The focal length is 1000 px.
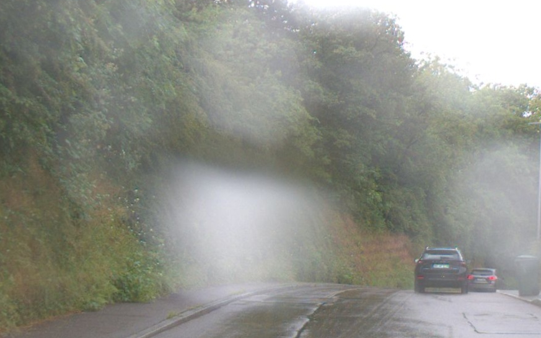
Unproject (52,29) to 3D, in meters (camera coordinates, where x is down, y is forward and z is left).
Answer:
(-2.06, 16.04, 3.37)

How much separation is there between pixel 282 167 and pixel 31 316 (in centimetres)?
3330

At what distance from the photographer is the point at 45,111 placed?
49.3 ft

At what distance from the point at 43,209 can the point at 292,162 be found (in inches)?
1220

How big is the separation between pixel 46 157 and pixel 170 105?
976 centimetres

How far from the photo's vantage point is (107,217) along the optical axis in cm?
1876

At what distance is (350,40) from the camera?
2238 inches

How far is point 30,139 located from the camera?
1409cm

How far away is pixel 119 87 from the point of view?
21005 millimetres

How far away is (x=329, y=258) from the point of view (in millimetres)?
50474

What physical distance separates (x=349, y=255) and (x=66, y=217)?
41.2 metres

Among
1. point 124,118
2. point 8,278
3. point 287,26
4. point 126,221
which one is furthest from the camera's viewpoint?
point 287,26

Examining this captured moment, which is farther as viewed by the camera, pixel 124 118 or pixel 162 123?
pixel 162 123

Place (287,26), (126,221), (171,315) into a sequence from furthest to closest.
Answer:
(287,26) → (126,221) → (171,315)

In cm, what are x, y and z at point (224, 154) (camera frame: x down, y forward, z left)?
(-44, 3178, 143)

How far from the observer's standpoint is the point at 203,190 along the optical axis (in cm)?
3075

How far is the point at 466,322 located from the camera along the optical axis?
57.7ft

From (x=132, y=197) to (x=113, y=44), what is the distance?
167 inches

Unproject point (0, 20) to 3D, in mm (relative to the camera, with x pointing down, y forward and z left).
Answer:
(-1843, 13579, 3515)

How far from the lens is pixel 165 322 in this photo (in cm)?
1536

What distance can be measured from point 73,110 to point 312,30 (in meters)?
43.2
